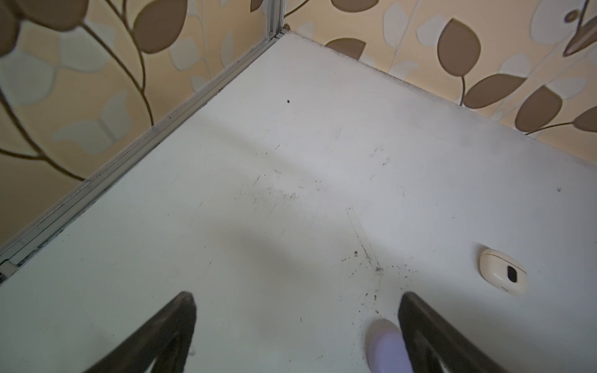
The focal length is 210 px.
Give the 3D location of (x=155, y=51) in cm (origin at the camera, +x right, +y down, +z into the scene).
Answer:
(-21.5, -18.9, 31.2)

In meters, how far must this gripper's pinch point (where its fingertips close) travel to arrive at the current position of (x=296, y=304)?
0.152

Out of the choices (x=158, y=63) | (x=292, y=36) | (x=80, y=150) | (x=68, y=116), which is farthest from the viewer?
(x=292, y=36)

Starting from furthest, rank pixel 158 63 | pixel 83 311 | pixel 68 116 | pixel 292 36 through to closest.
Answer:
pixel 292 36 → pixel 158 63 → pixel 68 116 → pixel 83 311

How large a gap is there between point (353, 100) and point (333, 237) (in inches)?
11.30

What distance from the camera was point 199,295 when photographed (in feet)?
0.714

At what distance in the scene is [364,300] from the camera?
0.242m

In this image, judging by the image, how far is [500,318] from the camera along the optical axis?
258mm

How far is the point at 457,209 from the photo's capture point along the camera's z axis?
334 mm

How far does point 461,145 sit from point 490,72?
0.601 feet

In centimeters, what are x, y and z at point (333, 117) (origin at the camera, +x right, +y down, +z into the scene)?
(6.7, -12.1, 39.5)

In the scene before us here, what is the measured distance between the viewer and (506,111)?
0.490 m

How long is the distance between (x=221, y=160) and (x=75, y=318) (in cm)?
20.9

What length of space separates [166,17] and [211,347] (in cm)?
40.8

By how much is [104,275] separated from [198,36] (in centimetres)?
37.4

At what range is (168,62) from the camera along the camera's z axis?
1.119ft

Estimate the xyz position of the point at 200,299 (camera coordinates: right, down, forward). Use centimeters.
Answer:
(-10.2, 11.0, 21.6)

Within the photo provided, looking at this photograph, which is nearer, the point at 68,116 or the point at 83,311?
the point at 83,311

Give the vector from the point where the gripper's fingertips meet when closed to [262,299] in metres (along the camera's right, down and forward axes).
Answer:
(-0.038, 0.064, 0.131)

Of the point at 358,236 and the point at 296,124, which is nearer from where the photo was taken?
the point at 358,236

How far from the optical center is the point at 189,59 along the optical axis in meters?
0.377

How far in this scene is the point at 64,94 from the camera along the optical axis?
0.238 m

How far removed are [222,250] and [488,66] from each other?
0.624m

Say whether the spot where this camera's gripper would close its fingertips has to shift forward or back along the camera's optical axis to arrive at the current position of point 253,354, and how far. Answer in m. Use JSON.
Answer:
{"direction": "forward", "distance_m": 0.107}

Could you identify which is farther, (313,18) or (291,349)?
(313,18)

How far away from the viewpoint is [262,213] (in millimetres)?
275

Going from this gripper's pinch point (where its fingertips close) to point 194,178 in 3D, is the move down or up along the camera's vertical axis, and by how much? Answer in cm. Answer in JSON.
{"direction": "up", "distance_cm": 6.0}
